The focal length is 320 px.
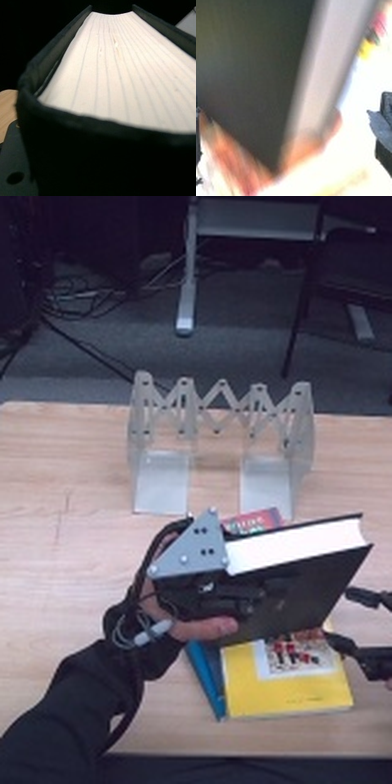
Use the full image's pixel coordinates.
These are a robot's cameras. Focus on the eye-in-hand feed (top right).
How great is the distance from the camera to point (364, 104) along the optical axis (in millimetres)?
291

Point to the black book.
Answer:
(245, 34)

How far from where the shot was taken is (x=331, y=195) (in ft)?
0.74

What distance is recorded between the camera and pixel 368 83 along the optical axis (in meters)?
0.31

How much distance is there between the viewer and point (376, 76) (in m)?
0.32
